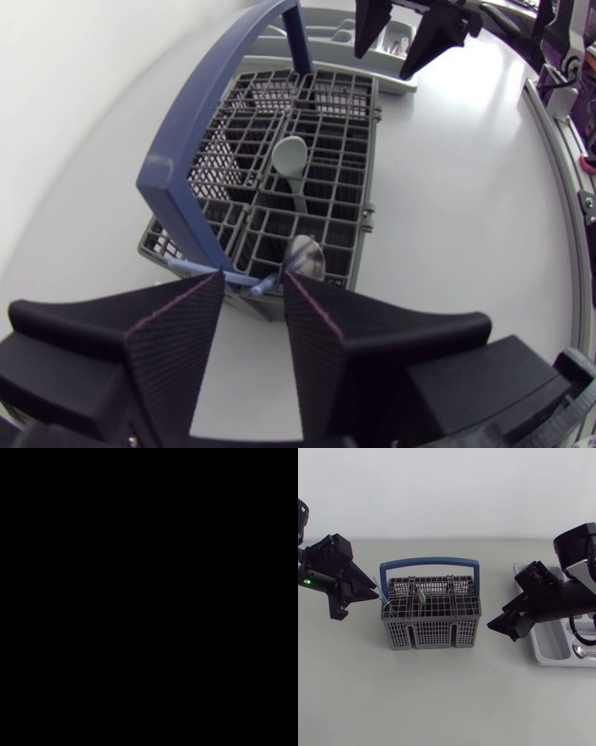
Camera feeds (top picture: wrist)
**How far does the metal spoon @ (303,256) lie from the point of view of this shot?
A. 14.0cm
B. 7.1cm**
A. 14.0cm

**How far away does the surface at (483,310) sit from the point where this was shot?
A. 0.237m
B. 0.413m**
A. 0.237m

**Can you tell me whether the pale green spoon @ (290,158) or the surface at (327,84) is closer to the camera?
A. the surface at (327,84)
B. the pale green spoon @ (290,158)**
B. the pale green spoon @ (290,158)

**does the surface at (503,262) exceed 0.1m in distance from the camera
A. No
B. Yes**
B. Yes

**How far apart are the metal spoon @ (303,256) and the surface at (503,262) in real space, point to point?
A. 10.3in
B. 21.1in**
A. 10.3in

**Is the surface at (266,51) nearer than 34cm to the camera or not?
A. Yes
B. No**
B. No

